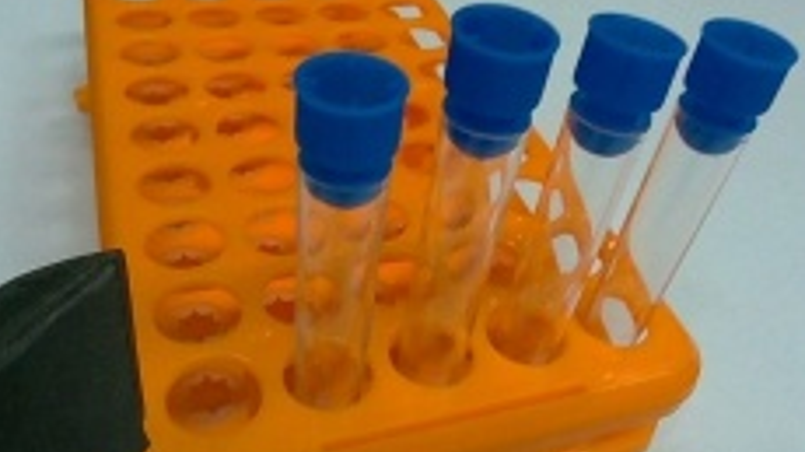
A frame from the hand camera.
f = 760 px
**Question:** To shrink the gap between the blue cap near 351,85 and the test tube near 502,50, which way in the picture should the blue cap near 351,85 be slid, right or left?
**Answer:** Right.

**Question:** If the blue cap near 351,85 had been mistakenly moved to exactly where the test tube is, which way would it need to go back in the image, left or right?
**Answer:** Left.

